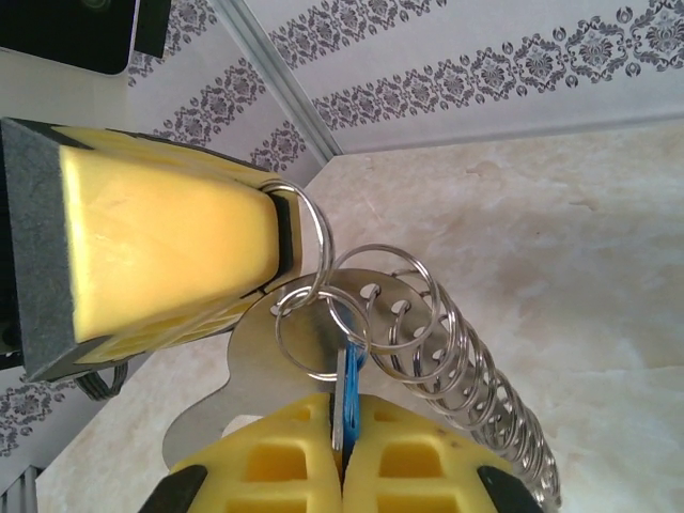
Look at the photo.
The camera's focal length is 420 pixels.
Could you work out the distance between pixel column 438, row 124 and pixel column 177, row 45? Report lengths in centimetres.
43.8
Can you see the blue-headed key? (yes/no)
yes
